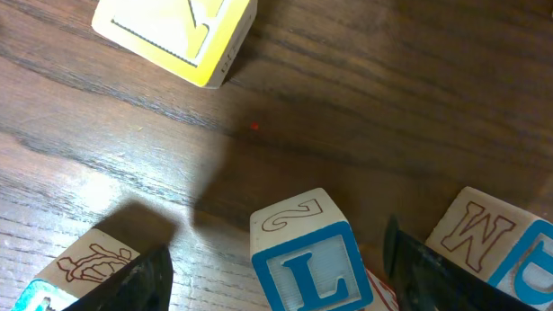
Looking at this photo, what's the depth of pixel column 290, row 253 (mm)? Roughly is fine. Tell me briefly.
Somewhere near 84 mm.
Pixel column 241, row 22 — depth (mm)? Roughly is fine. Tell me briefly.
I'd say 77 mm.
Check: pixel column 295, row 82 nearer than 300 mm to camera? True or false?
true
